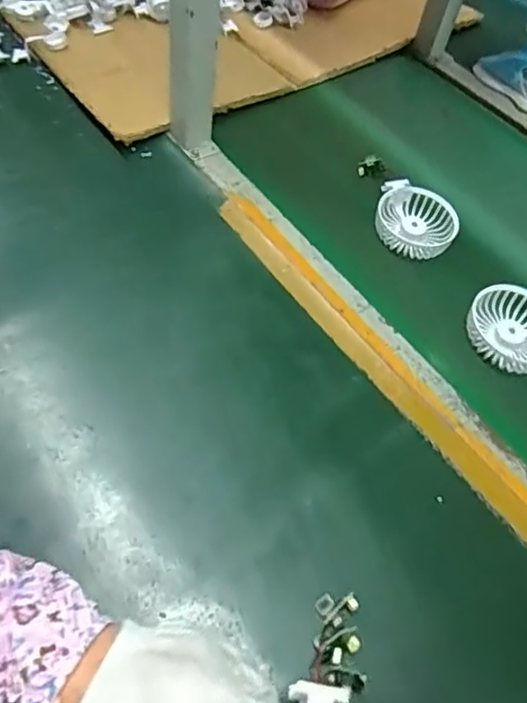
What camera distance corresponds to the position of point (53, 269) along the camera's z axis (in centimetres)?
59.7

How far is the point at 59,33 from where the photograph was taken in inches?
29.07

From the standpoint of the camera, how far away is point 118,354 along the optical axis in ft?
1.83

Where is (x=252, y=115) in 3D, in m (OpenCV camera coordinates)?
(-0.015, -0.315, 0.752)

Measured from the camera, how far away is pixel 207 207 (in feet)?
2.15

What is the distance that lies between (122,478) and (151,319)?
0.491 feet

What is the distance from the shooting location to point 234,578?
47.7cm

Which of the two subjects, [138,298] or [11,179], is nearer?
[138,298]

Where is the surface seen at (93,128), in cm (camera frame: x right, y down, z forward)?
(-20.9, -27.7, 70.0)

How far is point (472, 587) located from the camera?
483 mm

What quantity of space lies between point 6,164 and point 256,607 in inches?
20.67

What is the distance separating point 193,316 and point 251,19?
1.757 feet

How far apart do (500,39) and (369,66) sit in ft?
0.85

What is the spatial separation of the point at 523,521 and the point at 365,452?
0.13 metres

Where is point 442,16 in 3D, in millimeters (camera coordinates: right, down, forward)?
(261, -489, 795)

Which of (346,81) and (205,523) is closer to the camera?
(205,523)

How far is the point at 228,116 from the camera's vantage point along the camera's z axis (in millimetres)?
747

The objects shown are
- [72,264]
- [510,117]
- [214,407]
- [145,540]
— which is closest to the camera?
[145,540]

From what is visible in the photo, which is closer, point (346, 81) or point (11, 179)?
point (11, 179)

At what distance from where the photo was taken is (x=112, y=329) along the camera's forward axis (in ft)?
1.88

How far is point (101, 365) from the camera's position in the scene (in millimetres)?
550

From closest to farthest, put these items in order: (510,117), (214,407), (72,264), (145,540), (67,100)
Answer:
(145,540) < (214,407) < (72,264) < (67,100) < (510,117)

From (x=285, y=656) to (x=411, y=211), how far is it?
0.45m
